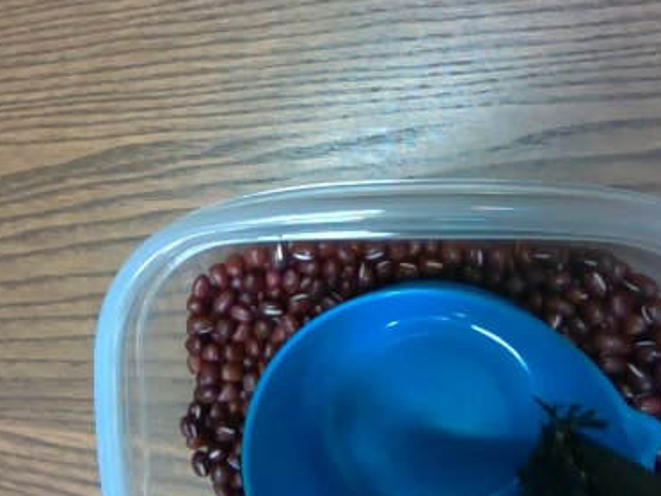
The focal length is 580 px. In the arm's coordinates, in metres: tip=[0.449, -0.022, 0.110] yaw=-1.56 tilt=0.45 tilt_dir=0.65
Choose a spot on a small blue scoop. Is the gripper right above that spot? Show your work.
Small blue scoop: at (397, 416)
Going straight down, the gripper lands at: (307, 369)
Gap right in the picture ≈ 0.021 m
Gap up in the picture ≈ -0.015 m
Picture right, in the arm's axes = (cos(yaw), sin(yaw)) = (cos(-1.56), sin(-1.56)) = (0.011, -1.000)
Picture up, in the arm's axes = (-sin(yaw), cos(yaw)) = (1.000, 0.011)
Move = gap right * picture right + gap up * picture up = 0.021 * (0.011, -1.000) + (-0.015) * (1.000, 0.011) = (-0.015, -0.021) m
Goal = tip + move = (0.449, -0.022) + (-0.015, -0.021) = (0.434, -0.043) m
Distance to move = sqrt((-0.015)^2 + (-0.021)^2) = 0.026 m
Lined up (within 0.02 m)? 0.026 >= 0.02, so no
